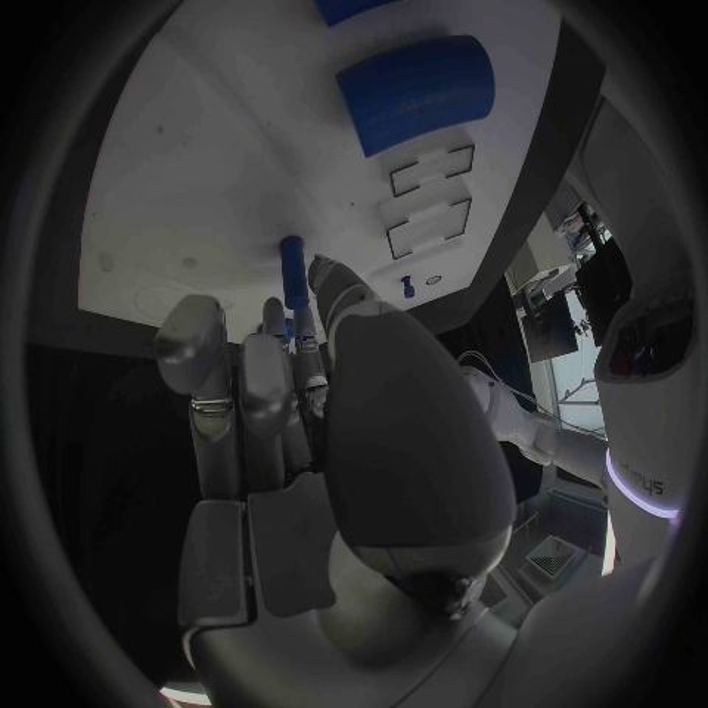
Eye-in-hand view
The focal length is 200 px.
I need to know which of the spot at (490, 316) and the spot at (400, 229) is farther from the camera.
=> the spot at (490, 316)
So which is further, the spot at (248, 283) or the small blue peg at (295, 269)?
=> the spot at (248, 283)
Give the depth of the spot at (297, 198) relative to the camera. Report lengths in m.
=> approx. 0.102m
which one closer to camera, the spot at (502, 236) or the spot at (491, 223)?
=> the spot at (491, 223)
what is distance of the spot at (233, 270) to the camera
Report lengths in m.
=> approx. 0.133m
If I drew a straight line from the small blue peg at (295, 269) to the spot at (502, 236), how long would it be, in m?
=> approx. 0.255m
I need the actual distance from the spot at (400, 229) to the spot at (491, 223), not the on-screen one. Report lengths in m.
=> approx. 0.131m
